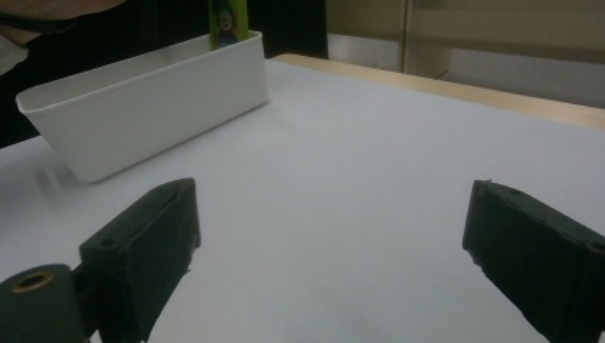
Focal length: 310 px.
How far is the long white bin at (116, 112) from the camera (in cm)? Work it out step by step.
True span: about 25.7 cm
Opposite edges: (46, 139), (265, 73)
Span in the image = sqrt((265 - 46)^2 + (139 - 73)^2) = 229 px
Depth = focal length * true span / span in the image = 310 * 25.7 / 229 = 34.8 cm
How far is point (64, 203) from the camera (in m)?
0.321
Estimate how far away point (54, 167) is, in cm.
38.3
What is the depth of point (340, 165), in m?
0.315
